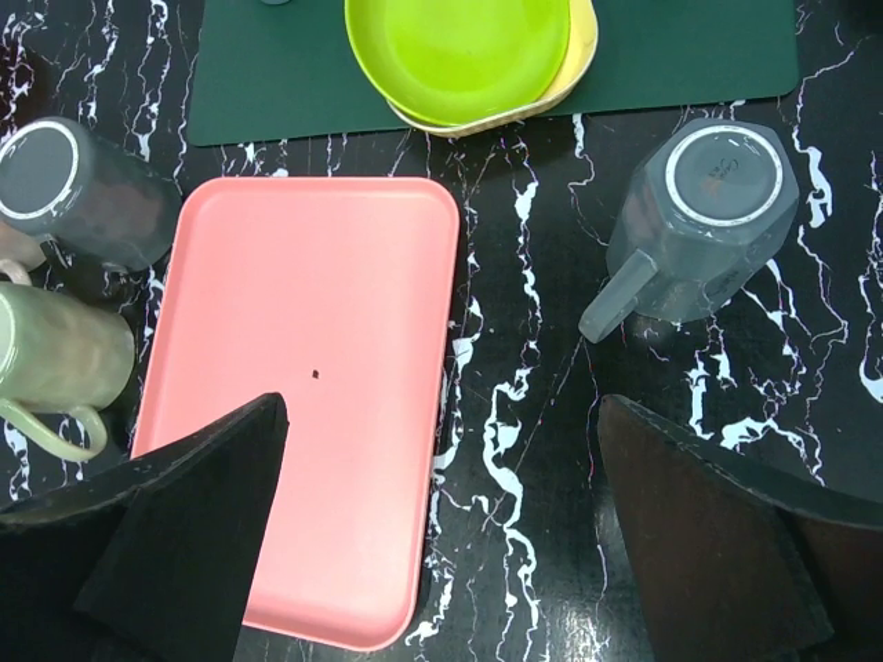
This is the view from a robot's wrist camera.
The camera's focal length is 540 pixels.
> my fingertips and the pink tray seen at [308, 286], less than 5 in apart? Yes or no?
No
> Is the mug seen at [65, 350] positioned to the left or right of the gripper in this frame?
From what I can see, left.
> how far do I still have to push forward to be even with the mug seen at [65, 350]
Roughly 5.7 in ahead of the tips.
